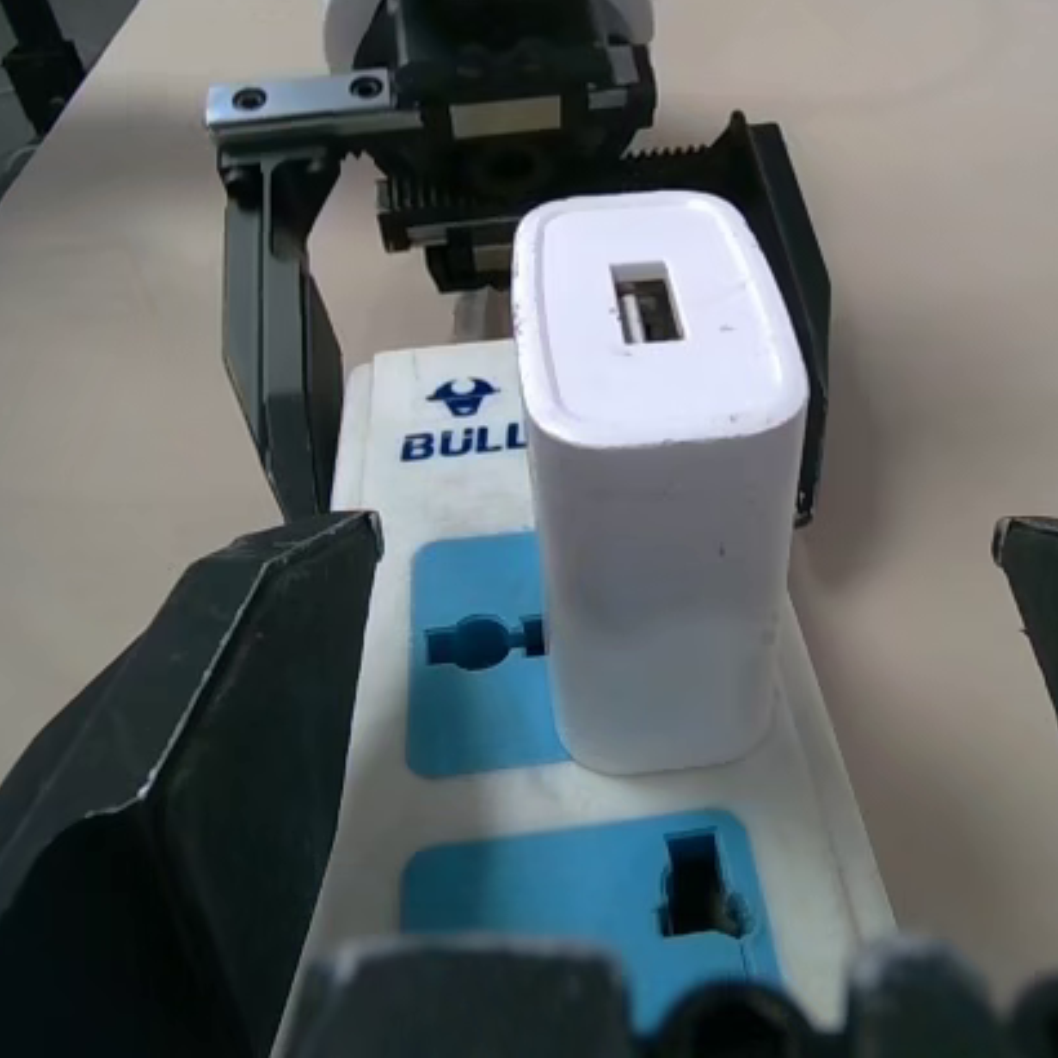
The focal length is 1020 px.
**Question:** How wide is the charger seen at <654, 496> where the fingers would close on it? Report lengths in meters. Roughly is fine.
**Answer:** 0.02

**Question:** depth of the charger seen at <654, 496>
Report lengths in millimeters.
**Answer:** 86

